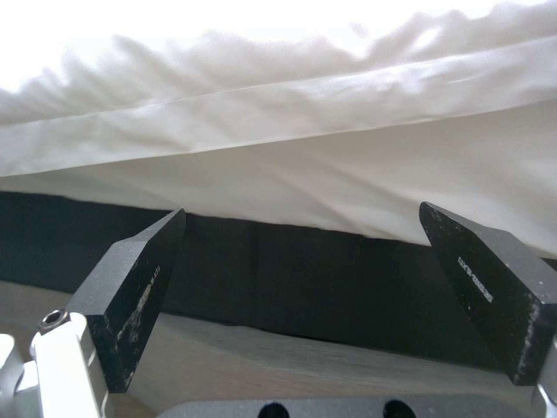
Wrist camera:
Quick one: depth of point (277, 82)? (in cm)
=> ~25.9 centimetres
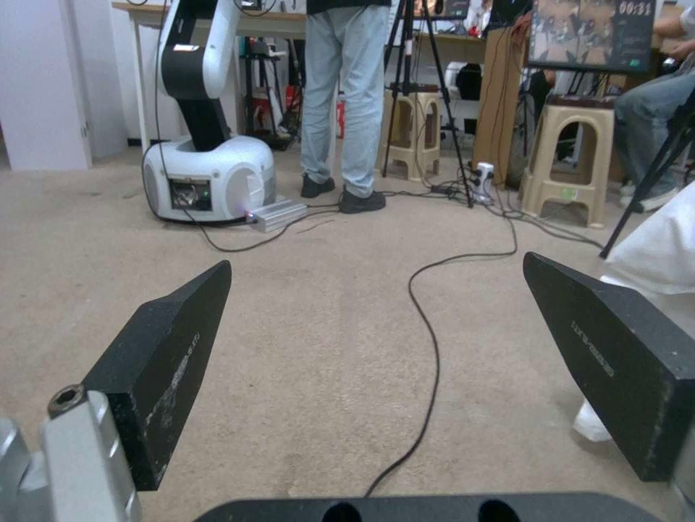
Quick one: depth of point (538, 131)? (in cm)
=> ~193.1 centimetres
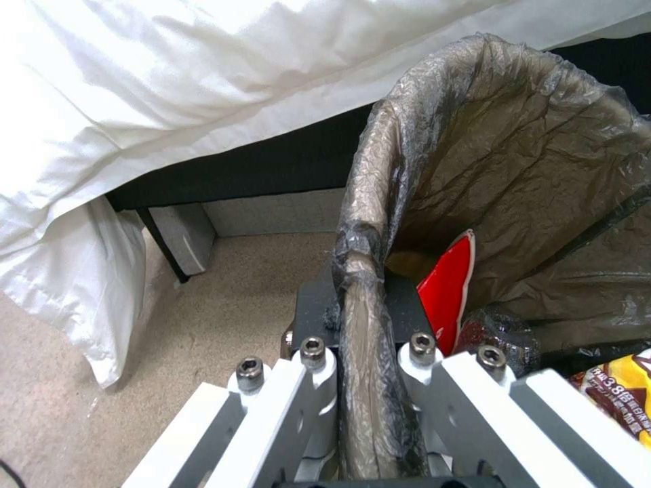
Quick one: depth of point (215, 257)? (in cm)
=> ~75.9 centimetres
